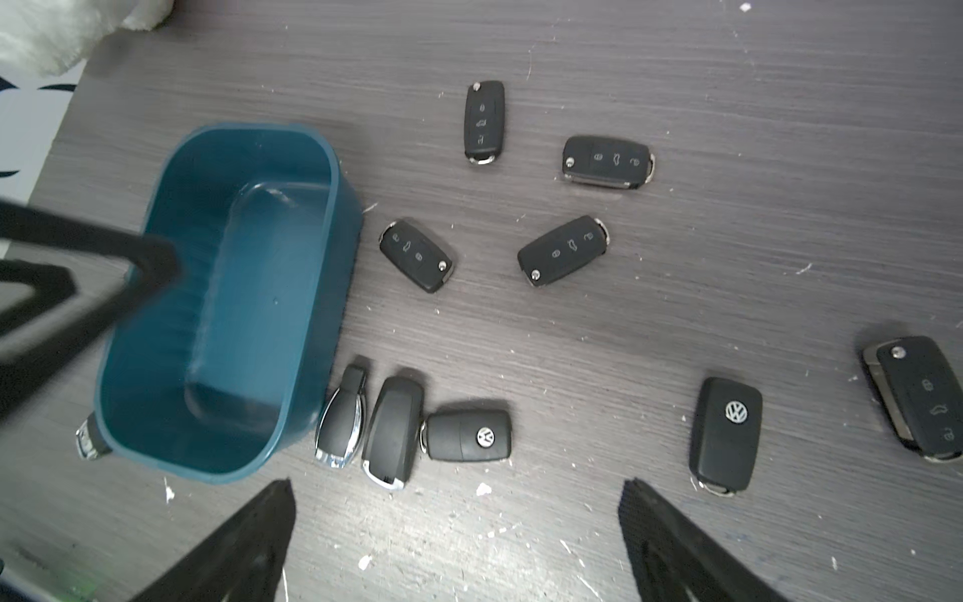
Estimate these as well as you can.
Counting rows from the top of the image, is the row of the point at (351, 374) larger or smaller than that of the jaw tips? Smaller
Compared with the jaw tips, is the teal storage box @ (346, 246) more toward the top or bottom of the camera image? Top
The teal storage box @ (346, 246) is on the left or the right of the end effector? left
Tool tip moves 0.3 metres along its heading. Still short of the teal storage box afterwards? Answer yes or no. No
